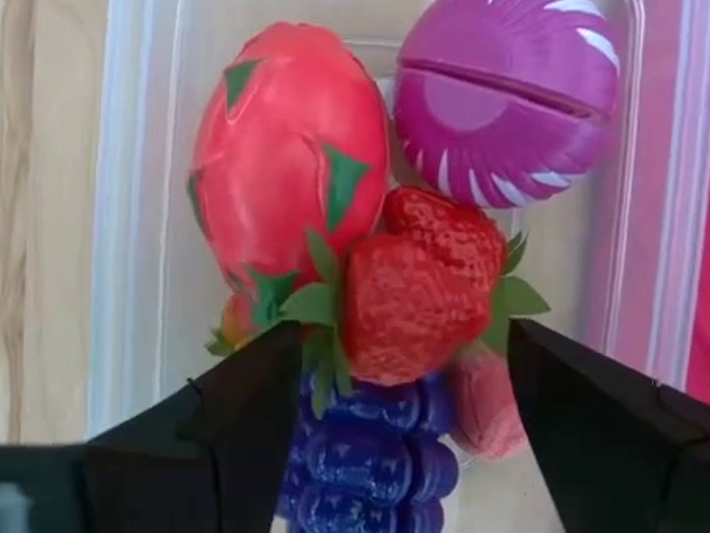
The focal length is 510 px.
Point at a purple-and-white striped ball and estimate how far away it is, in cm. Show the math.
Position in the image: (507, 85)
Endpoints: (394, 88), (616, 88)
Apparent span = 616 - 394 = 222 px
Real span: about 5.0 cm
Depth = focal length * real span / apparent span = 510 * 5.0 / 222 = 11.5 cm
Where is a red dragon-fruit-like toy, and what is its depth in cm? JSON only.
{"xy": [282, 141], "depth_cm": 10.5}
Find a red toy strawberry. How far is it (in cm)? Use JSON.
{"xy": [411, 295], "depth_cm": 11.0}
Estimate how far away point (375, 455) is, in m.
0.117
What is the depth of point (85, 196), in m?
0.152
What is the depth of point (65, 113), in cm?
15.0
